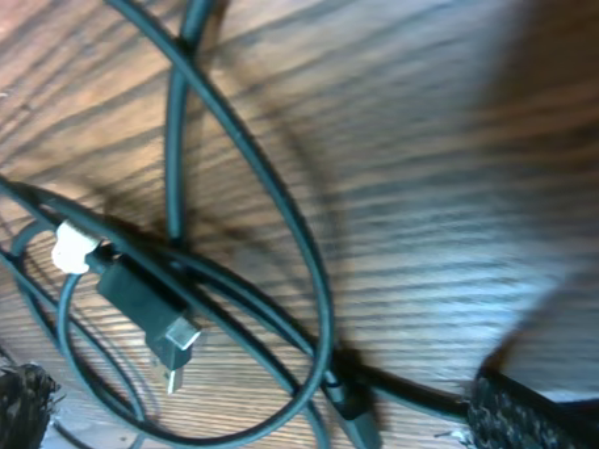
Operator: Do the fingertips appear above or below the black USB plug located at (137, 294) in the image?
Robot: below
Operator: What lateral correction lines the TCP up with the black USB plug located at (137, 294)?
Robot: left by 0.035 metres
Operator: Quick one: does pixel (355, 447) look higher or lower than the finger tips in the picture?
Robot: lower
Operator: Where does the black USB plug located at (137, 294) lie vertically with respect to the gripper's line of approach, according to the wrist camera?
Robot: up by 0.008 metres
